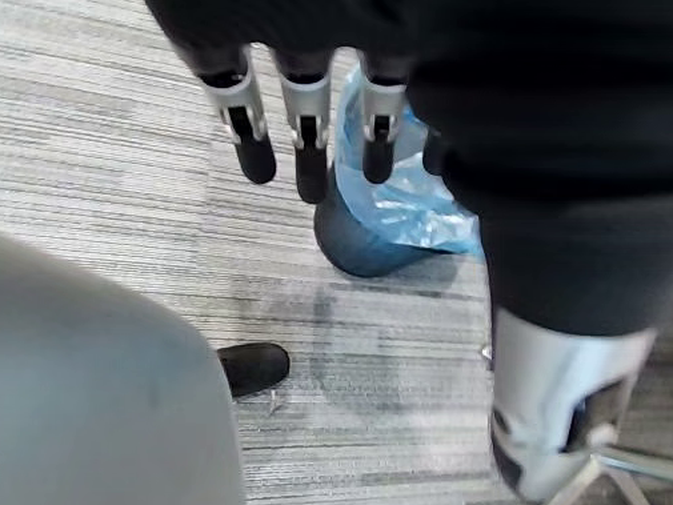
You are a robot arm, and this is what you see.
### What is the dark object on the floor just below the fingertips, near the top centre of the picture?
It is a black trash bin.

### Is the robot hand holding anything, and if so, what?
No, the robot hand does not appear to be holding anything.

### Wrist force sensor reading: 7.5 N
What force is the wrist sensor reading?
The wrist force sensor reads 7.5 N.

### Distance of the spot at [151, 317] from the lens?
12.3 cm.

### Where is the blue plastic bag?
In the black trash bin

